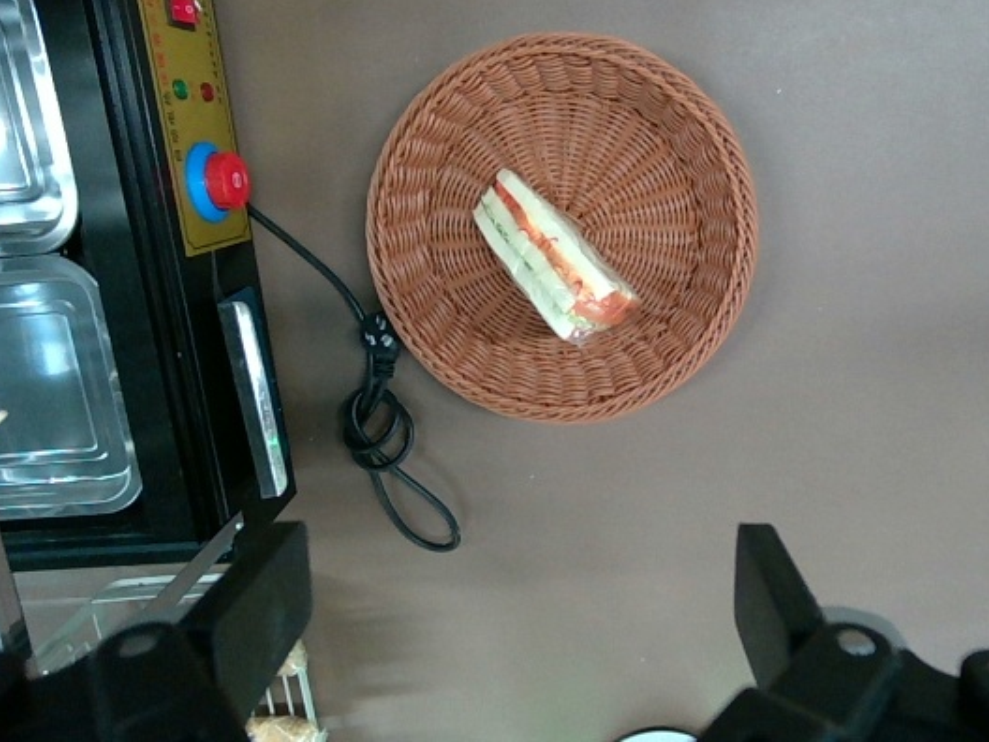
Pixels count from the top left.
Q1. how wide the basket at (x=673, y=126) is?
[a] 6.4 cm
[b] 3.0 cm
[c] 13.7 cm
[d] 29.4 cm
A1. d

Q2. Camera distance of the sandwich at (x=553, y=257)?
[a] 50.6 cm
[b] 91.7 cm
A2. a

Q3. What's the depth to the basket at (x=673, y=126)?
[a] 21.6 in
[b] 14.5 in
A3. a

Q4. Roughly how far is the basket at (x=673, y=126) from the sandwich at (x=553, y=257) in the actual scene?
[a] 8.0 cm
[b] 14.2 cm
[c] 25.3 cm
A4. b

